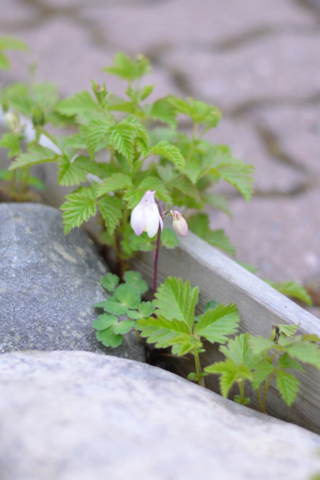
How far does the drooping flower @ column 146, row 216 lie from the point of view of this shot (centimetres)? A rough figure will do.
roughly 46 centimetres

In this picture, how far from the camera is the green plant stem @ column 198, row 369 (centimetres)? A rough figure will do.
roughly 48 centimetres

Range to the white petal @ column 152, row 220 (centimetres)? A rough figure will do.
roughly 46 centimetres

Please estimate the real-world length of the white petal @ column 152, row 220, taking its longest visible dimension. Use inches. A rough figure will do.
roughly 1 inch

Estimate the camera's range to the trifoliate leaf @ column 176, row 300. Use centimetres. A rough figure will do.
roughly 49 centimetres

